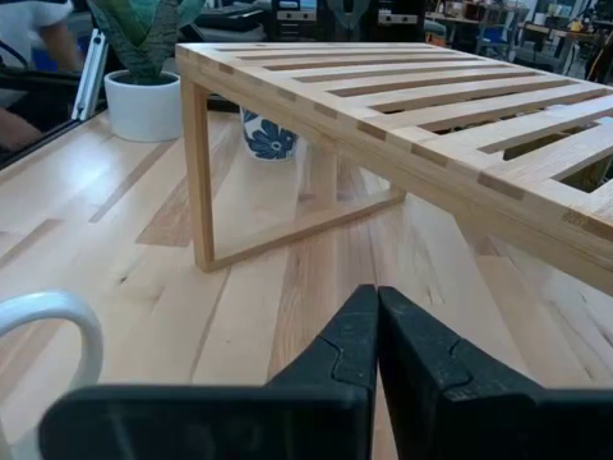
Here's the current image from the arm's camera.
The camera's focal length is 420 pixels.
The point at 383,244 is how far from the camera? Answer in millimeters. Around 416 mm
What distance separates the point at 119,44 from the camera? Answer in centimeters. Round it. Around 58 cm
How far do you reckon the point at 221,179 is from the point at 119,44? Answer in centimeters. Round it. Around 25 cm
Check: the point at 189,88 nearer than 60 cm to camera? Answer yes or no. Yes
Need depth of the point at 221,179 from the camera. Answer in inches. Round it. Around 21 in
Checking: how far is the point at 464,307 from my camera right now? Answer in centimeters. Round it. Around 34 cm
